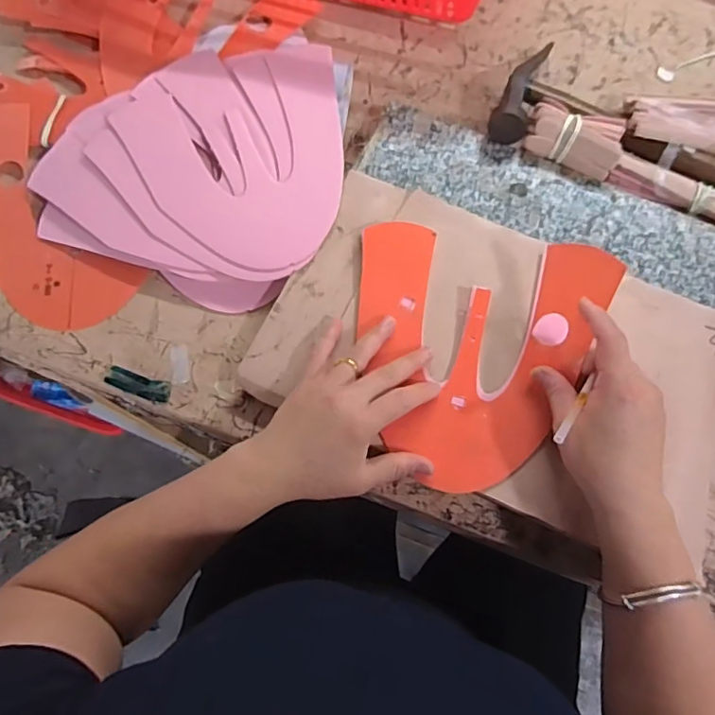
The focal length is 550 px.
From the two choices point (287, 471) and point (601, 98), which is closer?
point (287, 471)

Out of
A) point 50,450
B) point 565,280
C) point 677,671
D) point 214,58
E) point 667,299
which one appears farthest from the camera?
point 50,450

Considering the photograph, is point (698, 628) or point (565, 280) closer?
point (698, 628)

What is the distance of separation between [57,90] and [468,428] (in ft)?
1.620

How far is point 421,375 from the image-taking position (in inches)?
16.95

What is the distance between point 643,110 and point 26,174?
1.836 ft

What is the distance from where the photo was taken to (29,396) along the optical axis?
94.4 cm

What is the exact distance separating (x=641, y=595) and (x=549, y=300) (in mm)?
210

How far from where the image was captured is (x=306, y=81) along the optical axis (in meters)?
0.495

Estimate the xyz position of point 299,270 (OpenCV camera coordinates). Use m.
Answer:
(-0.049, -0.073, 0.459)

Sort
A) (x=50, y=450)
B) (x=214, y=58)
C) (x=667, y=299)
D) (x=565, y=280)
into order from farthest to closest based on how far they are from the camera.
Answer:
(x=50, y=450), (x=214, y=58), (x=667, y=299), (x=565, y=280)

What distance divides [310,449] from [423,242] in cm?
19.8

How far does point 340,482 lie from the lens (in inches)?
15.02

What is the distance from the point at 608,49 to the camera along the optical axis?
554 millimetres

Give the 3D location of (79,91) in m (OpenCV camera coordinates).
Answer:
(-0.265, -0.254, 0.522)

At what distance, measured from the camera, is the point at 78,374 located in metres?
0.453

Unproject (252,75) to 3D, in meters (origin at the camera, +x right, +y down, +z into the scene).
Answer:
(-0.096, -0.260, 0.504)

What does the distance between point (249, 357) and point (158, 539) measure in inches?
5.83

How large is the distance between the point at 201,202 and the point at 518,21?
1.245ft

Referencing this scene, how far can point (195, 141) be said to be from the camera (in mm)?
486

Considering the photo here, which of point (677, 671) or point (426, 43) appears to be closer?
point (677, 671)

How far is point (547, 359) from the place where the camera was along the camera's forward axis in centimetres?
42.3

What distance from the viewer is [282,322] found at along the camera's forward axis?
1.462 feet
